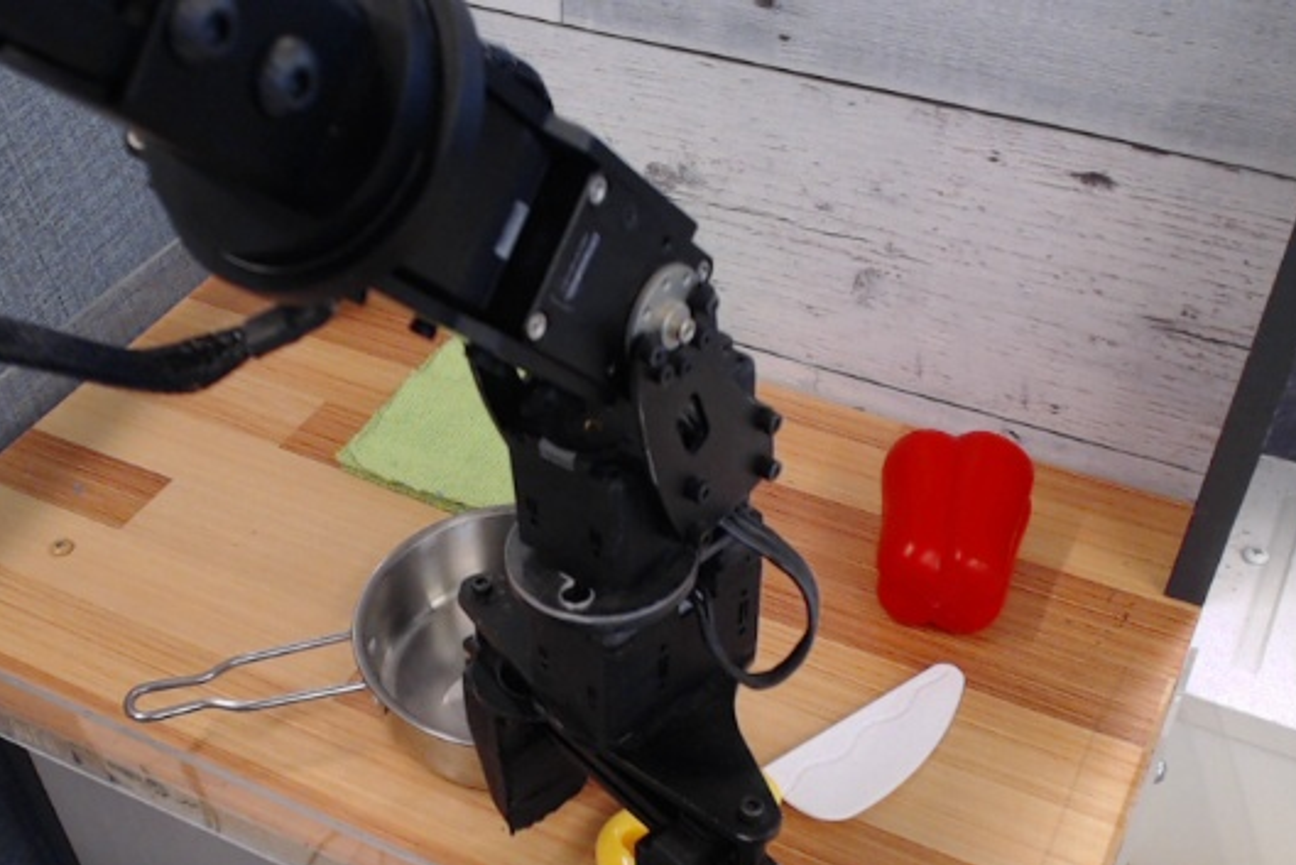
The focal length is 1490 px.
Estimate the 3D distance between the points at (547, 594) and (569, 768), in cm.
10.8
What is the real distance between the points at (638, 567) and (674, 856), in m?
0.069
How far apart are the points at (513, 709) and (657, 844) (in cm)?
5.7
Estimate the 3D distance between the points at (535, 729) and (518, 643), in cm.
3.3
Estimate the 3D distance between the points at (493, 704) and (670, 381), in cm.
12.7
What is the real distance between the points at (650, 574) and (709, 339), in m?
0.056
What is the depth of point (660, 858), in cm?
32.3
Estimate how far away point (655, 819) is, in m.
0.338
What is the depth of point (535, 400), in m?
0.286
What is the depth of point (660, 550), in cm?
29.6
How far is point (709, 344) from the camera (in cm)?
26.0
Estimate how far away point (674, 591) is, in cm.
29.6
